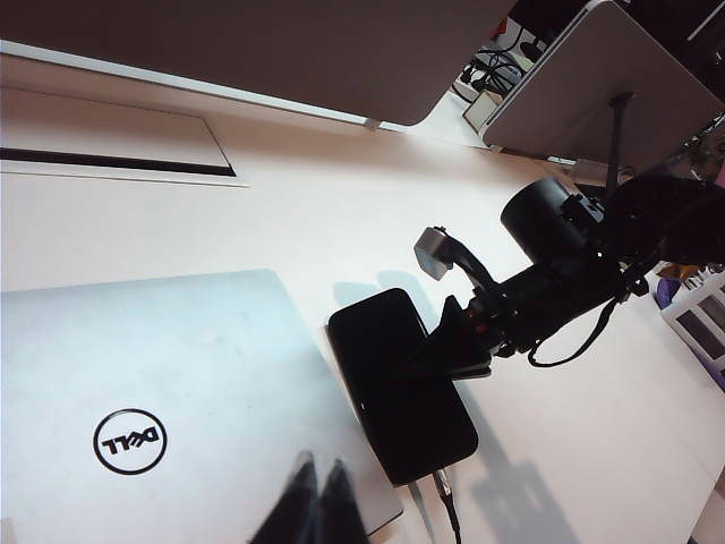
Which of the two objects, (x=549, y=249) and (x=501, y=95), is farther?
(x=501, y=95)

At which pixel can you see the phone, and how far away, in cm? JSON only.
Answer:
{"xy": [397, 381], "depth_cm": 44.0}

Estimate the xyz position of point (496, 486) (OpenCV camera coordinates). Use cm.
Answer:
(11.3, 19.4, 46.9)

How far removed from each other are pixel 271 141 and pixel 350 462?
417 mm

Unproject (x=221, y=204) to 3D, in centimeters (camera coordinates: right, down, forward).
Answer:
(-15.0, -6.9, 51.3)

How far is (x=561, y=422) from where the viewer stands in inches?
23.31

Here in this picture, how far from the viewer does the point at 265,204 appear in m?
0.552

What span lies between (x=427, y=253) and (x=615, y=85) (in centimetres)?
91.0

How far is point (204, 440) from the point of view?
1.069 ft

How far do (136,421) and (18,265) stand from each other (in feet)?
0.473

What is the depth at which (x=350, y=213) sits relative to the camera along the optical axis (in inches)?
25.02

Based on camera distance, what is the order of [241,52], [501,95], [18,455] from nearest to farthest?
[18,455] < [241,52] < [501,95]

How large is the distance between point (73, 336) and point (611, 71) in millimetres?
1122

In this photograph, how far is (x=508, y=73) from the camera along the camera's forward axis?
4.893ft

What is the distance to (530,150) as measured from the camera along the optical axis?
120.1cm

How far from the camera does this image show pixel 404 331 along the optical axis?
47.0 centimetres

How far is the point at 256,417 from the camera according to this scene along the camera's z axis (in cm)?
35.7

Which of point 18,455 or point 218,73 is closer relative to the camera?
point 18,455
